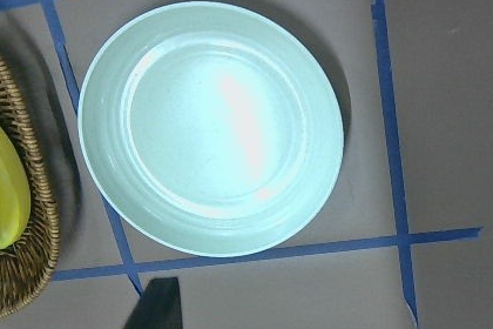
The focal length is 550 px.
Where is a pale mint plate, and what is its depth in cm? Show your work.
Position in the image: (210, 123)
Edge pixels: (115, 33), (305, 223)
Apparent size = √((305 − 115)² + (223 − 33)²) = 269 px
Actual size ≈ 19.5 cm
Distance from the camera = focal length × actual size / apparent size = 550 × 19.5 / 269 = 39.9 cm
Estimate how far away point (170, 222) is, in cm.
44.2
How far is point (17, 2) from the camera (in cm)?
40.3
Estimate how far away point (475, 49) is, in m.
0.390
